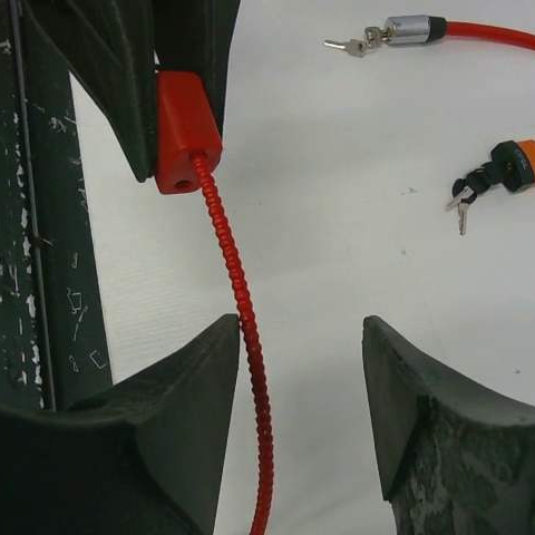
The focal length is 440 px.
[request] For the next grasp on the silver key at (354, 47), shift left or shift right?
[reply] From what I can see, right.
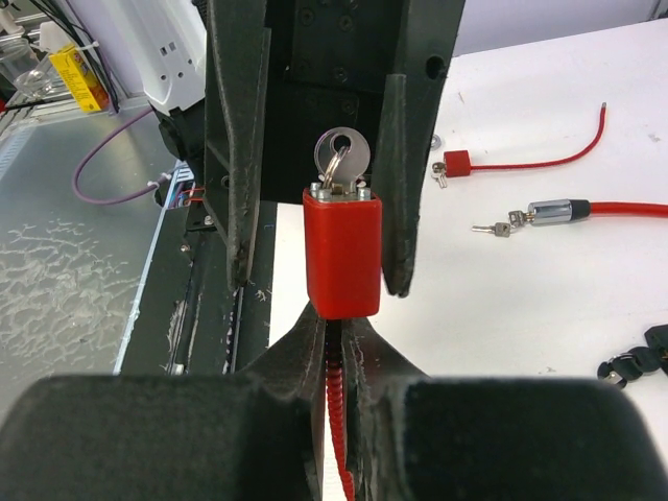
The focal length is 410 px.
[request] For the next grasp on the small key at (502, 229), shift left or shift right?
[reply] From what I can see, right.
